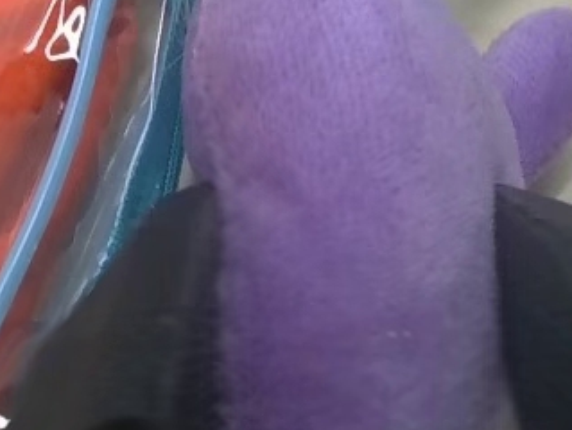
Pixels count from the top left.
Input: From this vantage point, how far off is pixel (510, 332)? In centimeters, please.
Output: 8.3cm.
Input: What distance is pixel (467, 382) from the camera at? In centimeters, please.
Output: That's 8.4cm.
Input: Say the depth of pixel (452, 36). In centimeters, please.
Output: Around 9.8cm.
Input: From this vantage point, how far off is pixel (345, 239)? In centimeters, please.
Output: It's 8.2cm away.
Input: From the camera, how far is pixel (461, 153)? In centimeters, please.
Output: Around 8.8cm.
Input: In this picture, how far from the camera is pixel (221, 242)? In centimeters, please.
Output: 8.5cm, roughly.
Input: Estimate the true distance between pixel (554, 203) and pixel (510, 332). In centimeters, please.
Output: The distance is about 1.7cm.
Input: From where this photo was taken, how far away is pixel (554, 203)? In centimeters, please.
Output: I'd say 8.5cm.
